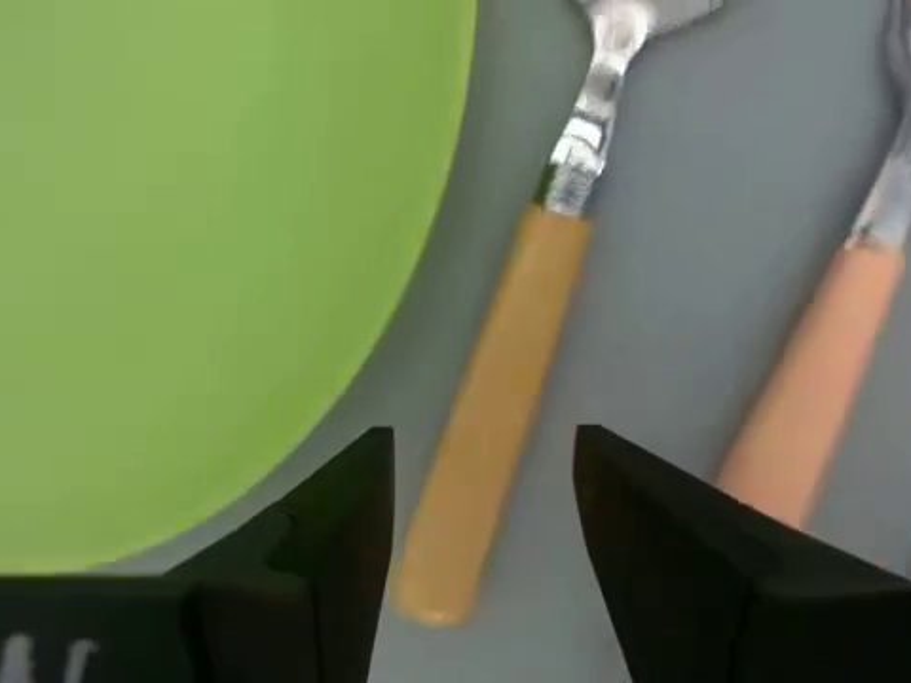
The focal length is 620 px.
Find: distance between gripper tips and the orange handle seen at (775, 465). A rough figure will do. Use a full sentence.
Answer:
Distance from the claw tips to the orange handle seen at (775, 465) is estimated at 6 centimetres.
